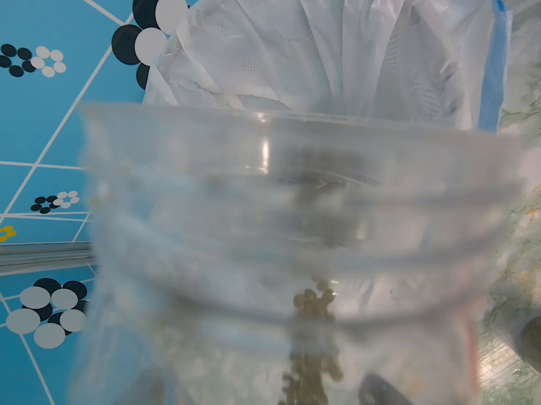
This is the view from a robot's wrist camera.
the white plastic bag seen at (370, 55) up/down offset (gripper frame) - up 97 millimeters
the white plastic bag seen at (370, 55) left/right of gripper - right
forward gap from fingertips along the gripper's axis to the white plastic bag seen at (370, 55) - 122 millimeters
